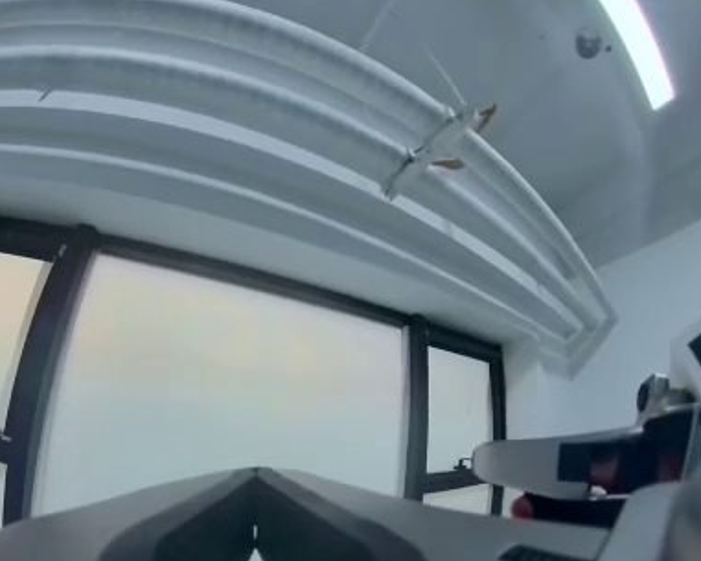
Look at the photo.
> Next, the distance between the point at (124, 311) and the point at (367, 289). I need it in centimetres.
105.5
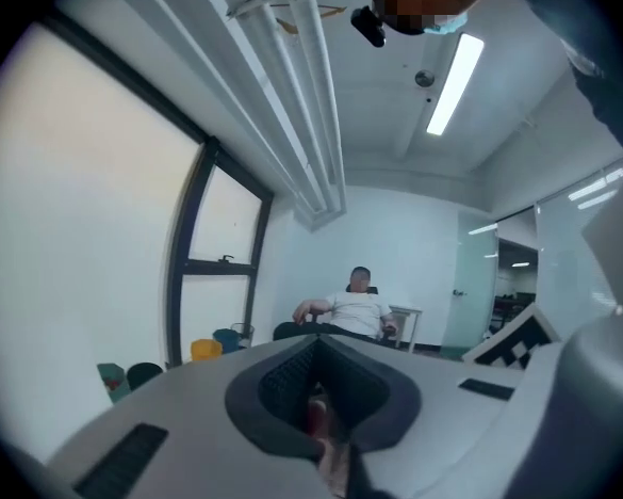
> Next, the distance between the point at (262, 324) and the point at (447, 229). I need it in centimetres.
293.6
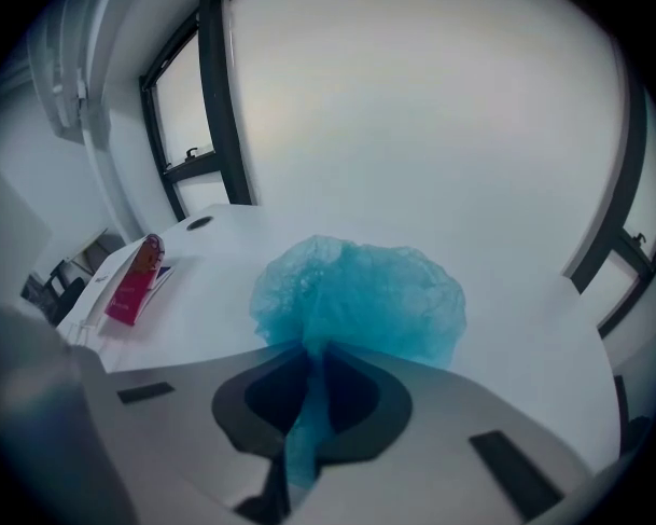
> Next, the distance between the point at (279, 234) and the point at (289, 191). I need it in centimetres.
48.2
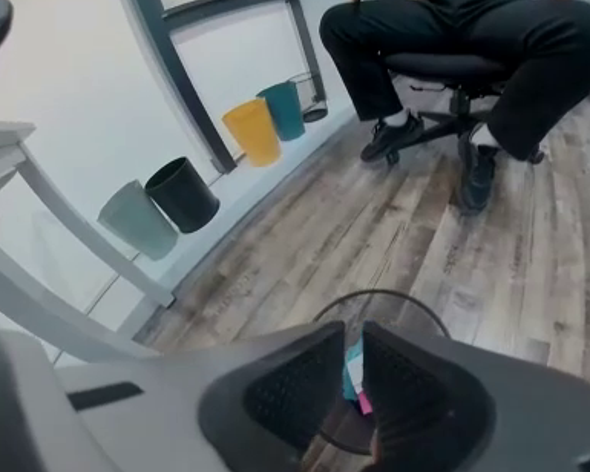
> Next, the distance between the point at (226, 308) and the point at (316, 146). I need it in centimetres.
96.2
